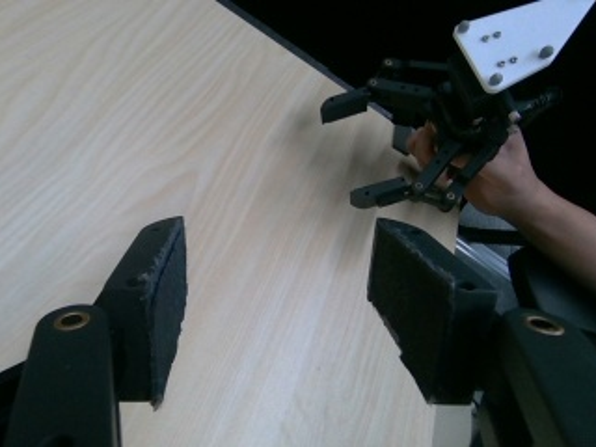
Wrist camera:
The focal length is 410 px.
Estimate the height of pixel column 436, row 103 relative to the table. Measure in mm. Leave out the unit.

90

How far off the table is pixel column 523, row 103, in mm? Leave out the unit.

133

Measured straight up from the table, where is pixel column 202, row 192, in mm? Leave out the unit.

0

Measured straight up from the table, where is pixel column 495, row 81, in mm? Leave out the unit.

139

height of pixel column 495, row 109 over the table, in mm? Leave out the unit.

121

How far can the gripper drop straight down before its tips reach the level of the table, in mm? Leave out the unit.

147

